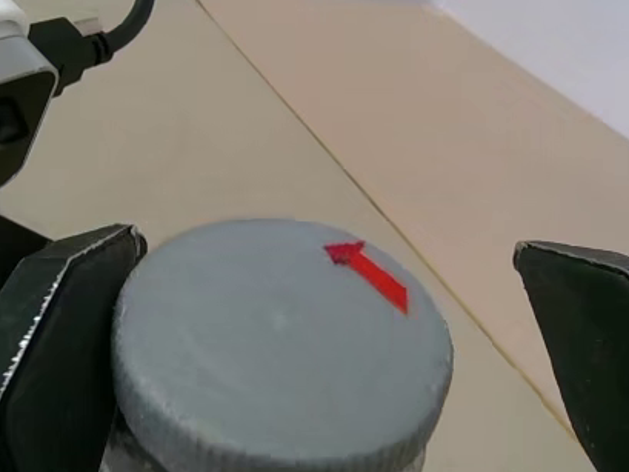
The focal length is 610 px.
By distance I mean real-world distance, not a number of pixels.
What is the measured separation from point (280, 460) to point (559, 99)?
73.5cm

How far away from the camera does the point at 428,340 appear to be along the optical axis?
0.279 feet

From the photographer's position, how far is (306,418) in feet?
0.228

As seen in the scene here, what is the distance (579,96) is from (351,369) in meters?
0.716

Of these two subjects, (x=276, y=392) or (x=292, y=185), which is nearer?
(x=276, y=392)

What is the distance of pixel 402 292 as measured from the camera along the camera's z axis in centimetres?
8.9

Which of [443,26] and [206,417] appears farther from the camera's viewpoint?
[443,26]

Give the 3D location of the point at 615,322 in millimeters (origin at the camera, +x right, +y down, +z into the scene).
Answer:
(37, 11, 78)

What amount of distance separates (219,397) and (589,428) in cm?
5.1

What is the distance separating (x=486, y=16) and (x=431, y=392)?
0.804m

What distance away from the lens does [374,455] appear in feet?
0.223

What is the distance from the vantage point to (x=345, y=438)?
0.225 feet

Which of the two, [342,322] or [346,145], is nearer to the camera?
[342,322]

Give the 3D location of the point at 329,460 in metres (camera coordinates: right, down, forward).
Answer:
(0.002, 0.024, 0.066)

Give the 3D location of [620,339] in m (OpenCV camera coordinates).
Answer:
(0.037, 0.013, 0.077)

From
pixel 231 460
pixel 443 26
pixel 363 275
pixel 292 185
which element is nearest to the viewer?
pixel 231 460

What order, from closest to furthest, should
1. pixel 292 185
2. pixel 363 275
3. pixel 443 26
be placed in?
pixel 363 275, pixel 292 185, pixel 443 26

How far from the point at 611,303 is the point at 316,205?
1.067 feet

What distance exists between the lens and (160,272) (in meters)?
0.082

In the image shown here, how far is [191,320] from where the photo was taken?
77mm

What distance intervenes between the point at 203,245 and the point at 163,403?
0.085 feet

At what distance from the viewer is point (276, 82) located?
0.525 metres

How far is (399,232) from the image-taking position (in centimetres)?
40.3
